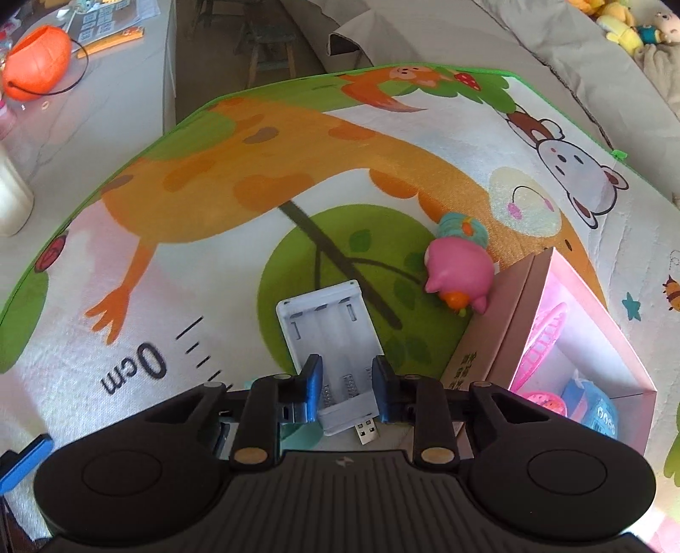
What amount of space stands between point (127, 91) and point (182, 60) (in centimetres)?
74.5

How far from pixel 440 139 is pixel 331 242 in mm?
179

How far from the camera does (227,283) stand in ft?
0.584

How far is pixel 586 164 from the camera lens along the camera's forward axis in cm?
42.3

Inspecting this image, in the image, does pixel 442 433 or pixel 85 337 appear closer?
pixel 442 433

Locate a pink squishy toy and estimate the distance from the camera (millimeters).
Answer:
[461, 272], 188 millimeters

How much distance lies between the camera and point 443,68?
0.457 meters

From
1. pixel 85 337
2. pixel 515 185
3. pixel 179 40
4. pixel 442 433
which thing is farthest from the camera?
pixel 179 40

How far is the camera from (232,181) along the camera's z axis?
8.49 inches

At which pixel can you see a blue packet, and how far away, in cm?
(599,409), 16.7 cm

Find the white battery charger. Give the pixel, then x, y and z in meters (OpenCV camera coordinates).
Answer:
(330, 340), at (-0.008, 0.029, 0.175)

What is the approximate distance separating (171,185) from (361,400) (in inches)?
8.28

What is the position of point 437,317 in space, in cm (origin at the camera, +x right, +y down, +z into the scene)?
(6.1, 2.0, 20.6)

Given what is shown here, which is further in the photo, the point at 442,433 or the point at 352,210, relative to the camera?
the point at 352,210

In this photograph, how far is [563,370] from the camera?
216 millimetres

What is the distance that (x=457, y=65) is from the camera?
0.500 metres

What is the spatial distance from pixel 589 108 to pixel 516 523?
1107 millimetres

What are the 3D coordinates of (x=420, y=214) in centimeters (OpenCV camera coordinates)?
(5.7, -5.5, 22.9)

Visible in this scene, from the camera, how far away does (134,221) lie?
0.619ft

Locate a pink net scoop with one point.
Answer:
(544, 345)

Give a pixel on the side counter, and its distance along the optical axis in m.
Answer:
(106,98), 0.322 m

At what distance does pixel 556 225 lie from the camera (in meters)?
0.294

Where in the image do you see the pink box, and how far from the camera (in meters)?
[502,323], 0.165 meters
